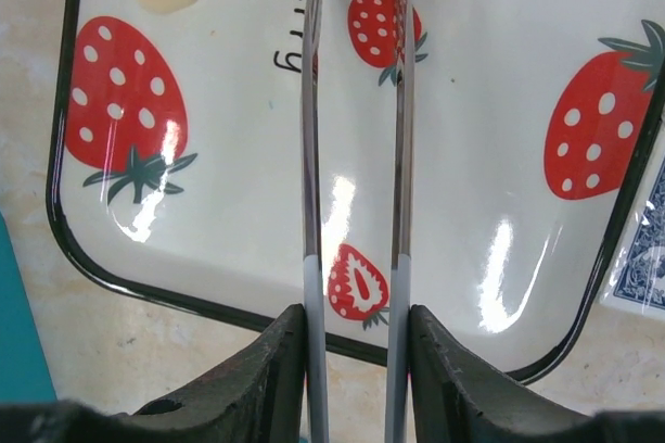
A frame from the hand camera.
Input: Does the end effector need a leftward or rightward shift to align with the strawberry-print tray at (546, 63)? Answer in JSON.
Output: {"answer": "right"}
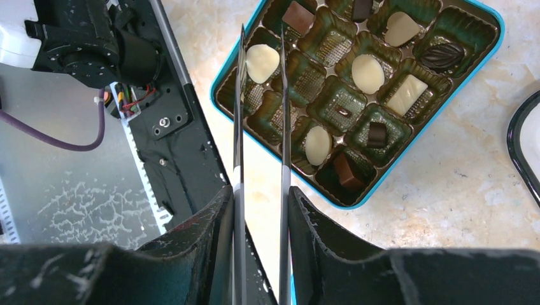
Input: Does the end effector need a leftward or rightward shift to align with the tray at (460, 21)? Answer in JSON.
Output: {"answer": "right"}
